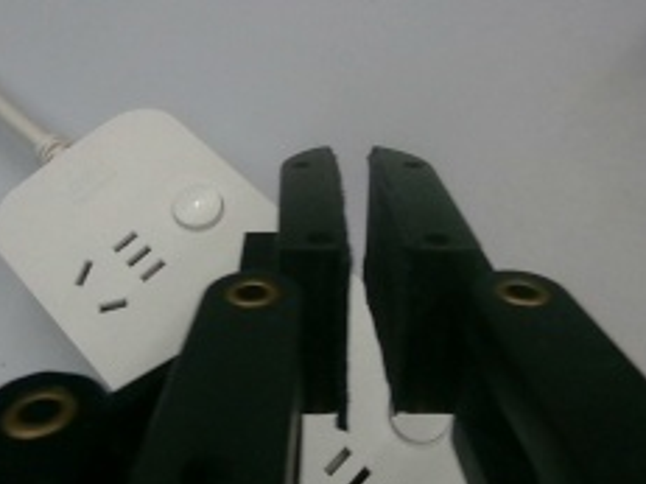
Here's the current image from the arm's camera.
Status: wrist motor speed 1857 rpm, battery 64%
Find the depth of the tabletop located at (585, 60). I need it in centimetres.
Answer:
It's roughly 24.7 cm from the lens.
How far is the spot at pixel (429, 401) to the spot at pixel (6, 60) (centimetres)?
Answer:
I'd say 23.9 cm.
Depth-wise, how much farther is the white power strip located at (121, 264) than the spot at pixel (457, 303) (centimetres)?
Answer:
It's 8.9 cm farther away.
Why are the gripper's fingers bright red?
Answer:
The gripper's fingers aren't red; they are black.
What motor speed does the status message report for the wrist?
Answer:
The wrist motor speed is reported as 1857 rpm.
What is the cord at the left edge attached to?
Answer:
the white power strip
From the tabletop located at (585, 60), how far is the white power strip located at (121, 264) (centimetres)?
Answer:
About 19.8 cm, straight-line.
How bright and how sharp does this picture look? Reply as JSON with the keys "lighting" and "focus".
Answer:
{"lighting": "dim", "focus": "slightly blurry"}
